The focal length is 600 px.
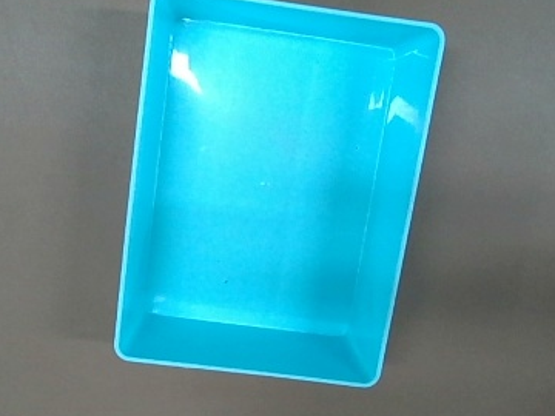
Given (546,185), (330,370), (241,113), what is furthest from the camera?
(546,185)

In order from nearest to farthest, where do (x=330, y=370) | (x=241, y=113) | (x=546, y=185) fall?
1. (x=330, y=370)
2. (x=241, y=113)
3. (x=546, y=185)

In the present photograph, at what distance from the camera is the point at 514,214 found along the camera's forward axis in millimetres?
637

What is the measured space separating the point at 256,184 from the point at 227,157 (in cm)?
4.0

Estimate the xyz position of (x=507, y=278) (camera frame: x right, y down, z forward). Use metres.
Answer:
(0.245, 0.075, 0.648)

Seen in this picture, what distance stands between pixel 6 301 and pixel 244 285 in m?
0.248

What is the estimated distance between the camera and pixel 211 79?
1.930 feet

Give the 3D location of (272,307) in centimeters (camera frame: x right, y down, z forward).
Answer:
(-0.7, 10.6, 63.0)

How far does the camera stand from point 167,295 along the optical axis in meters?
0.618

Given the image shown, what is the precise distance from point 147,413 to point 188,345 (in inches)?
5.03

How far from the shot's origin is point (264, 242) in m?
0.618

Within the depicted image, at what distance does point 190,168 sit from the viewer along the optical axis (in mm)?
599

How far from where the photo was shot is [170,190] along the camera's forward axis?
601 millimetres

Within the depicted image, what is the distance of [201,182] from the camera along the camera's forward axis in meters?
0.602

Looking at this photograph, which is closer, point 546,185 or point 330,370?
point 330,370

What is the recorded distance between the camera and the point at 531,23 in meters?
0.608

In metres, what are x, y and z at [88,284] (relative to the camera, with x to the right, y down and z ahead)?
(-0.196, 0.079, 0.607)

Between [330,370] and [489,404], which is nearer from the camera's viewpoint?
[330,370]

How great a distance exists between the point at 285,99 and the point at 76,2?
0.723ft

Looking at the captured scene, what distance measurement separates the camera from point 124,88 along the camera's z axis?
1.905 feet

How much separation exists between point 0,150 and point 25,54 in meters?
0.096

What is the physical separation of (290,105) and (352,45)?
8.3 cm
